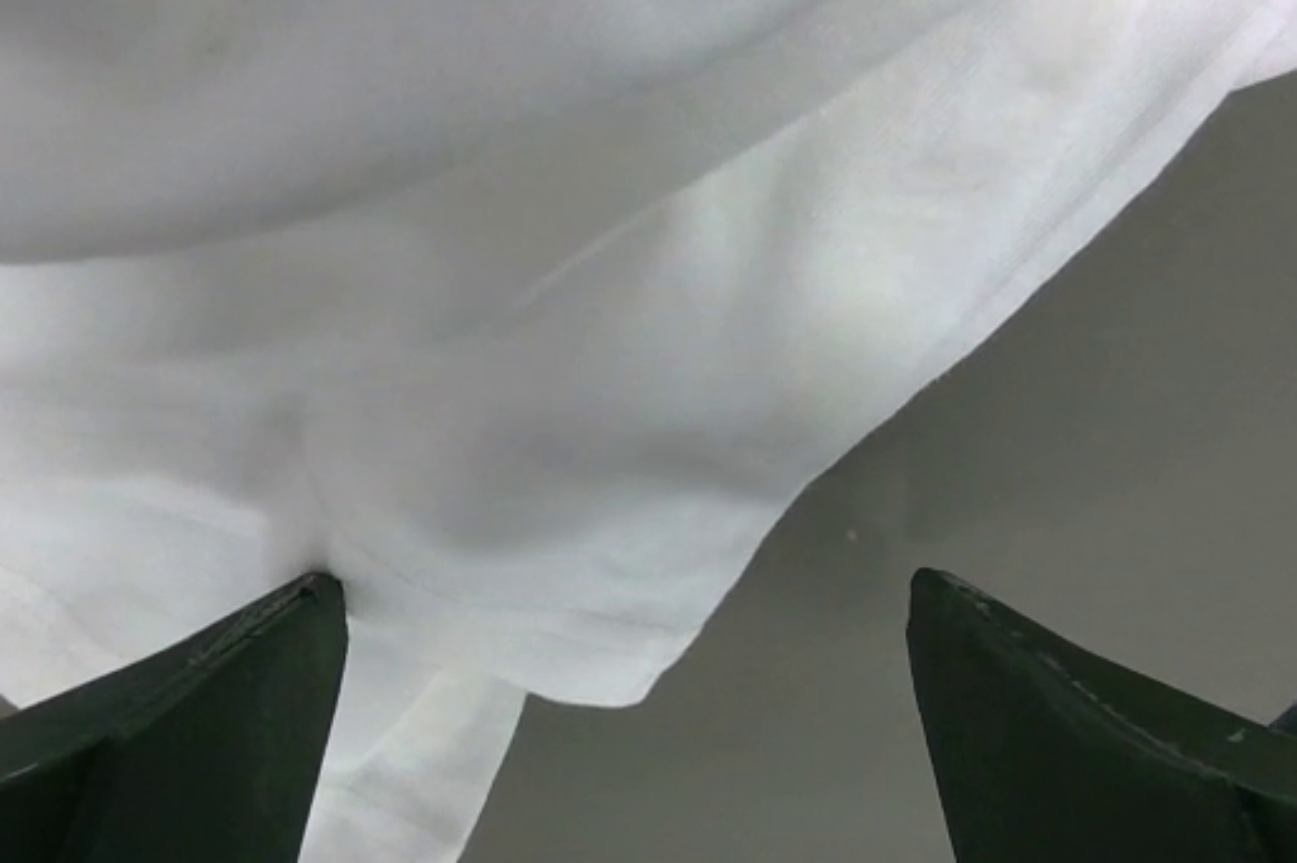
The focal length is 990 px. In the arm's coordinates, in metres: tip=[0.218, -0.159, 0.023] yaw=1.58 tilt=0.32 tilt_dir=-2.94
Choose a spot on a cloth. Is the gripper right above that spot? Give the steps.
Cloth: pixel (447, 240)
Spot straight below the gripper: (622, 597)
Error right in the picture ≈ -0.021 m
Error up in the picture ≈ 0.055 m
Picture right, in the arm's axes = (cos(yaw), sin(yaw)) = (cos(1.58), sin(1.58)) = (-0.009, 1.000)
Picture up, in the arm's axes = (-sin(yaw), cos(yaw)) = (-1.000, -0.009)
Move = error right * picture right + error up * picture up = -0.021 * (-0.009, 1.000) + 0.055 * (-1.000, -0.009) = (-0.055, -0.021) m
New position = tip + move = (0.218, -0.159) + (-0.055, -0.021) = (0.163, -0.180) m
Distance to move = sqrt((-0.055)^2 + (-0.021)^2) = 0.059 m
Lined up (within 0.02 m)? 0.059 >= 0.02, so no
